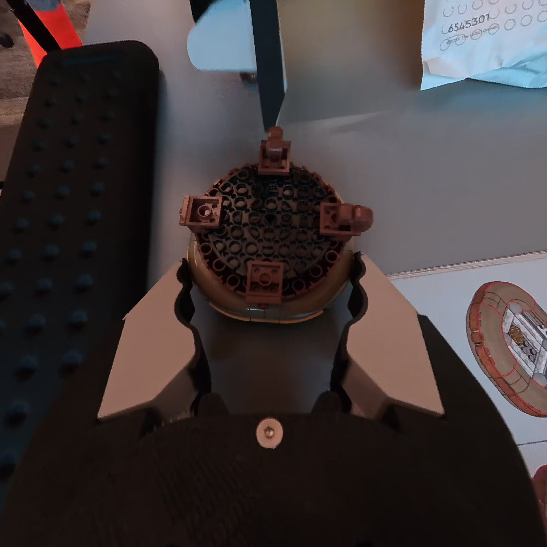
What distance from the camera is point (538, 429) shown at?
121mm

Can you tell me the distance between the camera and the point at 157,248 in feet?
0.530

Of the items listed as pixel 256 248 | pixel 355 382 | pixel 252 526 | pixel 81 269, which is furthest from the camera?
pixel 81 269

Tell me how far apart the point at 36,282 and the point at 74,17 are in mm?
2226

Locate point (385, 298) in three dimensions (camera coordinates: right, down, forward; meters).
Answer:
(0.047, 0.010, 0.095)

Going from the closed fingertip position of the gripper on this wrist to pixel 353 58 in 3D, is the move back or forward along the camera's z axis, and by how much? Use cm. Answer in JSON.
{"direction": "forward", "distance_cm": 5.3}

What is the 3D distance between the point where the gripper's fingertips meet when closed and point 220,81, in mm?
172

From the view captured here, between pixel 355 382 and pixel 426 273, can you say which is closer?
pixel 355 382

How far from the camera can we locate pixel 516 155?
17.0 centimetres

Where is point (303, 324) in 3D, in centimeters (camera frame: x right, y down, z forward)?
(1.8, 3.2, 14.3)

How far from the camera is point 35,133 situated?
6.63 inches

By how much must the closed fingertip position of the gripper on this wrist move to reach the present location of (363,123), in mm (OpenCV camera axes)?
(74, -108, 32)

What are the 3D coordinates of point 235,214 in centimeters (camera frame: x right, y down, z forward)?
(-1.9, -3.0, 11.7)

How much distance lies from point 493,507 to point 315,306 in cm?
8.0

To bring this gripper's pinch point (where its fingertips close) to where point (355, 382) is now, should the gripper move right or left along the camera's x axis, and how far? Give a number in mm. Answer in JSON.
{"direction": "right", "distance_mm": 26}

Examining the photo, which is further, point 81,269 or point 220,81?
point 220,81

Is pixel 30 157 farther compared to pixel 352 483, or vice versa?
pixel 30 157

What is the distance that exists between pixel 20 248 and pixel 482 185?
31.1 centimetres

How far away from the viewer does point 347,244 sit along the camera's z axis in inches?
5.00

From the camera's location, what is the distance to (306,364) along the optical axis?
0.136 m

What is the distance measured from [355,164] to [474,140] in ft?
0.307

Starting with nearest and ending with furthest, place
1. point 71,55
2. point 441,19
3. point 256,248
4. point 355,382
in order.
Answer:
1. point 355,382
2. point 256,248
3. point 441,19
4. point 71,55

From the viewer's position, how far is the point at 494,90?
0.188 metres

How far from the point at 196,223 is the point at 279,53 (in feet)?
0.364

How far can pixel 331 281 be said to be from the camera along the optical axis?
11.6 centimetres

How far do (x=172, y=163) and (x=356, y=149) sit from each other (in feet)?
0.475

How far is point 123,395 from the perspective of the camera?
2.41 inches
